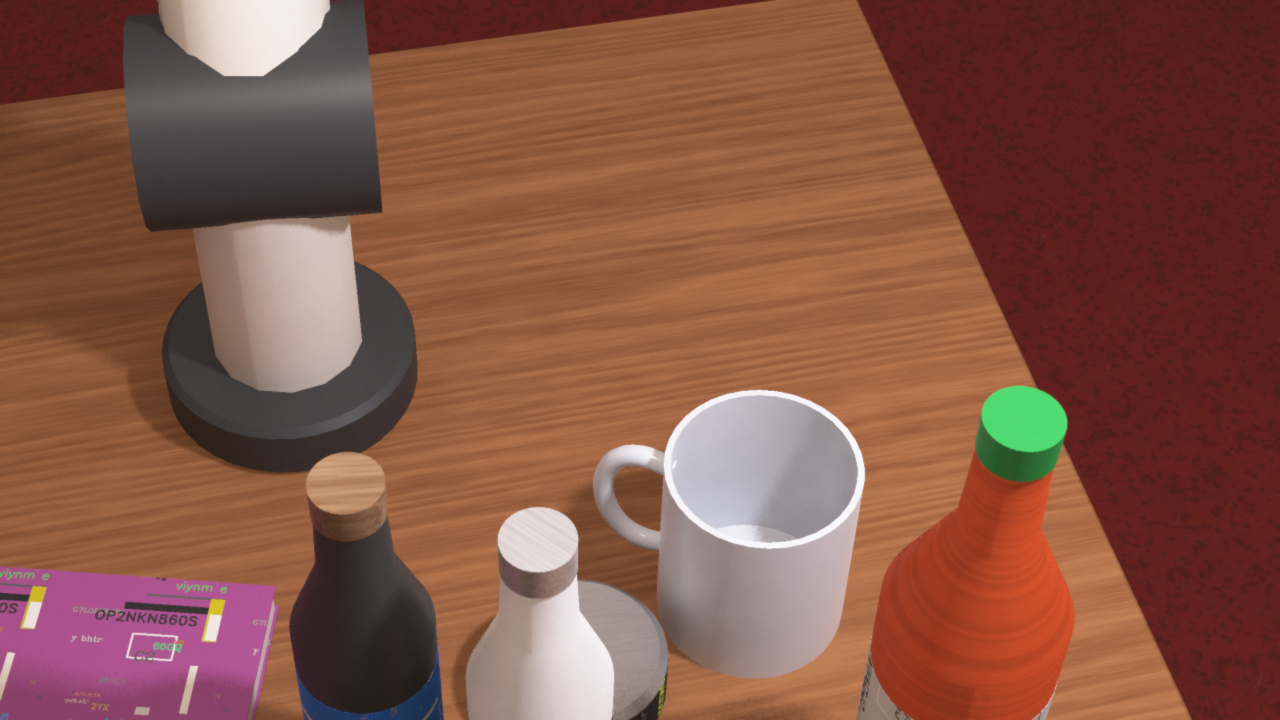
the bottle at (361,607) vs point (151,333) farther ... point (151,333)
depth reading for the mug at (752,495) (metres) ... 1.084
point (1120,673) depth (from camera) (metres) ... 1.055
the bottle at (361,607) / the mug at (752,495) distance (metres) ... 0.280
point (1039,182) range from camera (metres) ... 2.238
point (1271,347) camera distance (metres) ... 2.097
